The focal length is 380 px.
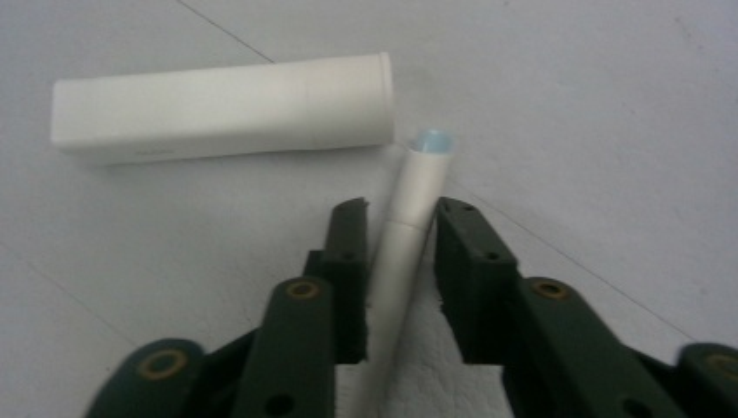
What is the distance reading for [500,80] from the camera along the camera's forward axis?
0.119 m

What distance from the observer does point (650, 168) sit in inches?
4.58

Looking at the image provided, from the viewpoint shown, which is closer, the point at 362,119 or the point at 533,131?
the point at 362,119

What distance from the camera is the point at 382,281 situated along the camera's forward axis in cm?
10.0

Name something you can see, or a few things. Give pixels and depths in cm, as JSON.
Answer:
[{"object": "white pen", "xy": [409, 216], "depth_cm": 10.0}, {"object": "white rectangular case", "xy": [221, 107], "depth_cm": 9.5}]

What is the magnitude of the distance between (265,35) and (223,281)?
0.255ft

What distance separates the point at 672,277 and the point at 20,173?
0.652ft

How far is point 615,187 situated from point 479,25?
6.6 cm

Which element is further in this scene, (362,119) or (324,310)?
(362,119)

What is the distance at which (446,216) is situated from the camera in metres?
0.085

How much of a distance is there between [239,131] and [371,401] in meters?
0.073

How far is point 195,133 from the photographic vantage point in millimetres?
96

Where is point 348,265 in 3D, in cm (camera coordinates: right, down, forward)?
(-0.4, 1.1, 7.0)

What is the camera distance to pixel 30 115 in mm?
116

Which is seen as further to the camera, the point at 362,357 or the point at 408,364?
the point at 408,364

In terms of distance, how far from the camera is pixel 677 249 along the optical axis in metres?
0.113

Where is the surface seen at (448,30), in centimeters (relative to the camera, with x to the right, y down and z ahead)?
(2.6, -5.7, 12.1)

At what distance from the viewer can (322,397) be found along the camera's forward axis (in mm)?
46
